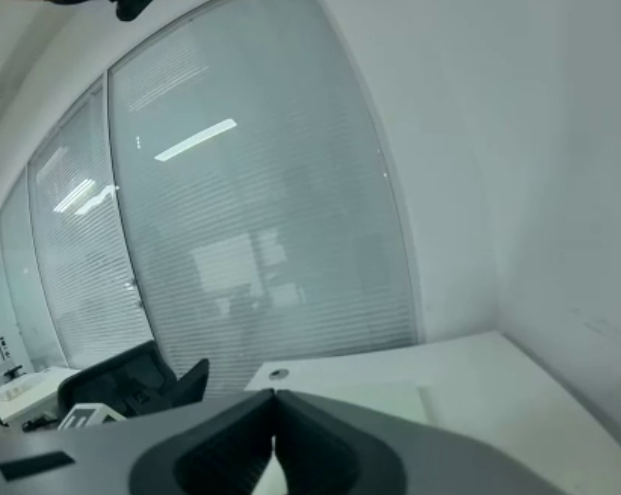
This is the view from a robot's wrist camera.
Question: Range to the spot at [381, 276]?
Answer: Around 687 mm

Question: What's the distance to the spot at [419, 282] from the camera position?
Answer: Around 667 mm

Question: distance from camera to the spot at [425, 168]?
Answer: Around 649 mm

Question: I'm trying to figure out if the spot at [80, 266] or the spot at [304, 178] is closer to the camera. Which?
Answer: The spot at [304, 178]

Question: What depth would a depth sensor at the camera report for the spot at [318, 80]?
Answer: Around 681 mm

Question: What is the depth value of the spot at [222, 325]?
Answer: Around 759 mm

